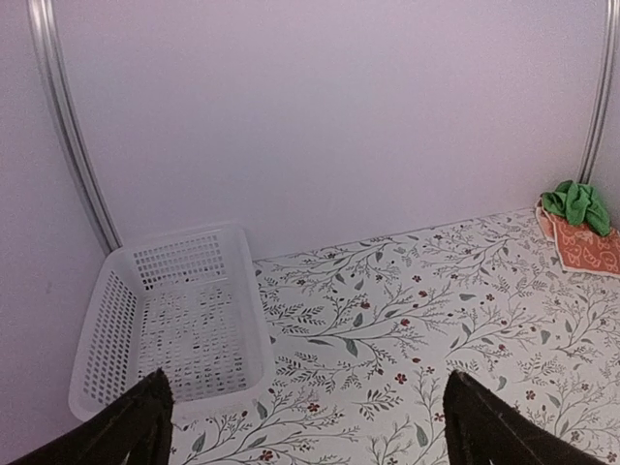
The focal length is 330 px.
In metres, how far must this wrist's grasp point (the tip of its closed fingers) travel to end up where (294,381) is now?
0.38

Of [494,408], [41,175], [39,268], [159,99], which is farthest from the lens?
[159,99]

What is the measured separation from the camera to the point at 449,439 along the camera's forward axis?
0.08 meters

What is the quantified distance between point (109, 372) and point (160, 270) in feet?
0.74

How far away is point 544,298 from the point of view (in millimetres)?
493

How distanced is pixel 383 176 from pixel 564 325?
441 millimetres

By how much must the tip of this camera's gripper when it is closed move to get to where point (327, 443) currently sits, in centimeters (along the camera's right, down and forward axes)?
(2.5, 21.5, 25.7)

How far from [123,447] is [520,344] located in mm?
547

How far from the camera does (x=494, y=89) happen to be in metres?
0.55

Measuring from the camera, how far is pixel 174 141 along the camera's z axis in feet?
1.65

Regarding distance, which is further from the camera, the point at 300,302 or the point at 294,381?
the point at 300,302

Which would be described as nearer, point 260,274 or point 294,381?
point 294,381

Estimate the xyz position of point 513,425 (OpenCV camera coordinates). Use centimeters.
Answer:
(4.9, 4.7, 5.8)

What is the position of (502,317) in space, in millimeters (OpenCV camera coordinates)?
(329, 151, 478)

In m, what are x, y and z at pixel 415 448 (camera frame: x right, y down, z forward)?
(0.133, 0.270, 0.330)

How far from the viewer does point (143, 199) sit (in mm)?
543

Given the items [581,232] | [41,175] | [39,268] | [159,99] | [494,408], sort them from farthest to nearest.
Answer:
1. [581,232]
2. [159,99]
3. [41,175]
4. [39,268]
5. [494,408]

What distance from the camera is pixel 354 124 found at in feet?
1.80

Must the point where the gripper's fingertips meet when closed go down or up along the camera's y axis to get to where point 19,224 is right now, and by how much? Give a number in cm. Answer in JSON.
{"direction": "up", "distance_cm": 5.6}

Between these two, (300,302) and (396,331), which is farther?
(300,302)

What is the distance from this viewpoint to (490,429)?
6.3 centimetres

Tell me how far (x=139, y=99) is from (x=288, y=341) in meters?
0.45

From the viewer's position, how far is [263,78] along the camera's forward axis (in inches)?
18.82

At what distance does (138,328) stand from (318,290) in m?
0.33

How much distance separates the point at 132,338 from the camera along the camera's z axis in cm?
48.9

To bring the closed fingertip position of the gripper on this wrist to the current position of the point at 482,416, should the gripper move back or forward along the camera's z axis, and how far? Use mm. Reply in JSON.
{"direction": "back", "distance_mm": 26}

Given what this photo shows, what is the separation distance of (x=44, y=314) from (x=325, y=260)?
0.50 meters
